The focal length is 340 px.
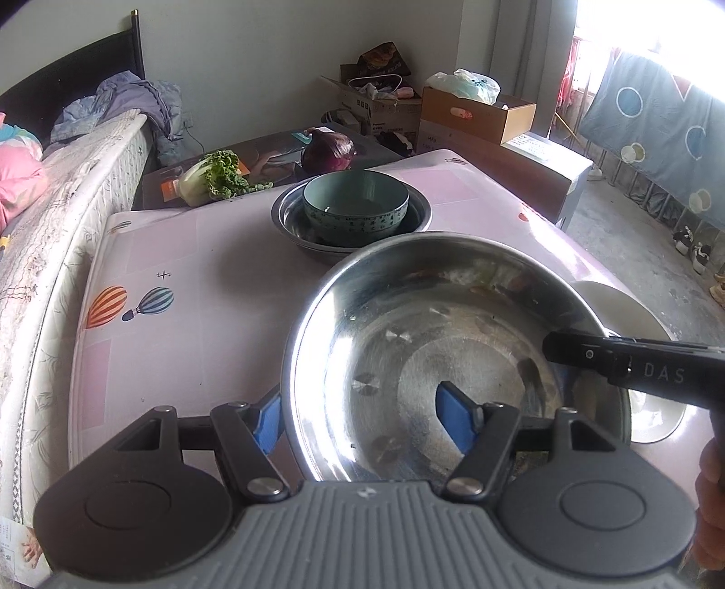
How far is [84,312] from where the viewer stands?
1.004 feet

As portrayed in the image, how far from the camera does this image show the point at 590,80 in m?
1.642

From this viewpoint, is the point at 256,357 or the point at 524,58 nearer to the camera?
the point at 256,357

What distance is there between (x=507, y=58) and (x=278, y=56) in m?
1.118

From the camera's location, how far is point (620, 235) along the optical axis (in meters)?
1.401

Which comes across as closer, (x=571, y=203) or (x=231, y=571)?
(x=231, y=571)

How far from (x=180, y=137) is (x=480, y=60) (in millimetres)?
1390

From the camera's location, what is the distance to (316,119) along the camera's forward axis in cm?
167.3

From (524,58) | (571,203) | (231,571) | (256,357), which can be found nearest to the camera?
(231,571)

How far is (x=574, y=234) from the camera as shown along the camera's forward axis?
4.406 ft

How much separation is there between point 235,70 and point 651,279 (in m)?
2.262

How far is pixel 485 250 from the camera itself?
0.644 ft

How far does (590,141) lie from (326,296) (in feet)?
8.824

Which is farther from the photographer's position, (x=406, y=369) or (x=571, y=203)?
(x=571, y=203)

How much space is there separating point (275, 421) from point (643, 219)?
242.3 centimetres

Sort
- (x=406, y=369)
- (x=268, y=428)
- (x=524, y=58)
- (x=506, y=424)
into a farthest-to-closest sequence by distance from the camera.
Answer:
(x=524, y=58) > (x=406, y=369) > (x=268, y=428) > (x=506, y=424)

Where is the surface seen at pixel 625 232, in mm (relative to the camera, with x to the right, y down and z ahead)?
(1430, -428, 1426)

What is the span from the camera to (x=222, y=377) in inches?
10.12

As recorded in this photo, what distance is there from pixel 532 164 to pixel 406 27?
3.677 feet

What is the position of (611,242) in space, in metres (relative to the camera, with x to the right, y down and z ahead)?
(1.225, -0.337, 1.338)

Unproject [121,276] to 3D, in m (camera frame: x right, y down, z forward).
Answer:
(-0.301, -0.042, 0.336)

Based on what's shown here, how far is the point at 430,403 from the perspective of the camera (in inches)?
6.57

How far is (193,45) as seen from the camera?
1.092m
